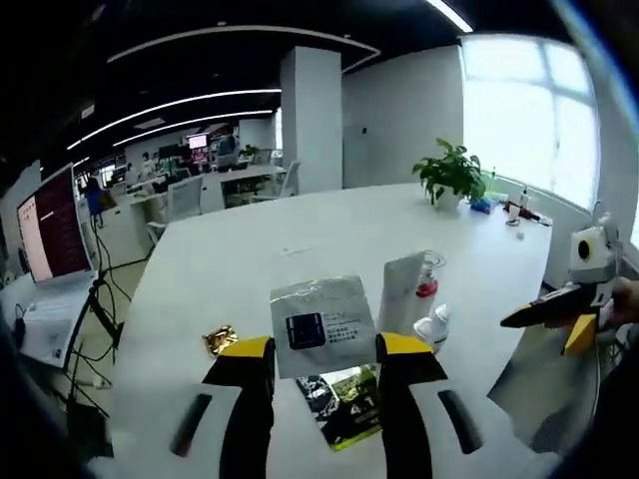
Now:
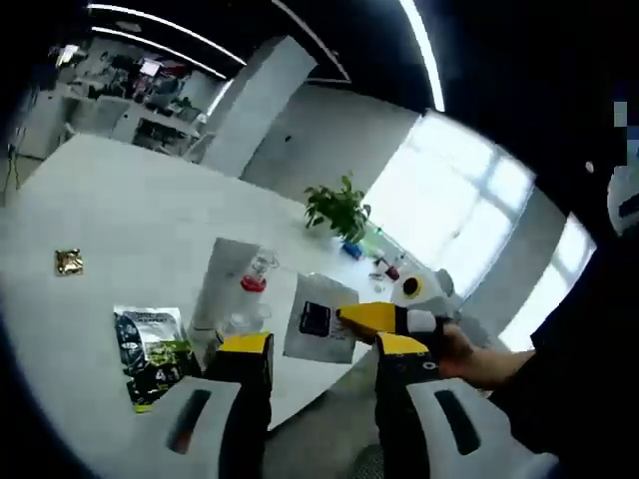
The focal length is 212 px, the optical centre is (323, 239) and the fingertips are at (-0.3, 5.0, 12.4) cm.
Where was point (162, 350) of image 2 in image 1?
[351, 385]
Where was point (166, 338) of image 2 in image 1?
[352, 373]
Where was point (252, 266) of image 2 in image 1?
[422, 274]
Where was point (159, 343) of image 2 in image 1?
[347, 380]
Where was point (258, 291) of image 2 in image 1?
[432, 293]
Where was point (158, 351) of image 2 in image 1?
[347, 388]
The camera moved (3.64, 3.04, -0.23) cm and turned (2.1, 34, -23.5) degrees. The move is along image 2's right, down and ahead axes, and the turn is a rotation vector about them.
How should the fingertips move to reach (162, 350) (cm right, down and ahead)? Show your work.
In image 1: (351, 385)
Lens distortion: too large to triangulate
Estimated depth ≈ 19.2 cm
Right of the camera ≈ -21.8 cm
Down from the camera ≈ 15.0 cm
Offset = (right, down, depth) − fingertips = (-21.8, 15.0, 19.2) − (-0.3, 5.0, 12.4) = (-21.5, 10.0, 6.8) cm
Would closing now pinch that exact spot? no
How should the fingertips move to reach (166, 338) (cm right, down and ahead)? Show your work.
In image 1: (352, 373)
Lens distortion: too large to triangulate
Estimated depth ≈ 21.2 cm
Right of the camera ≈ -22.3 cm
Down from the camera ≈ 14.1 cm
Offset = (right, down, depth) − fingertips = (-22.3, 14.1, 21.2) − (-0.3, 5.0, 12.4) = (-22.0, 9.1, 8.8) cm
Would closing now pinch that exact spot? no
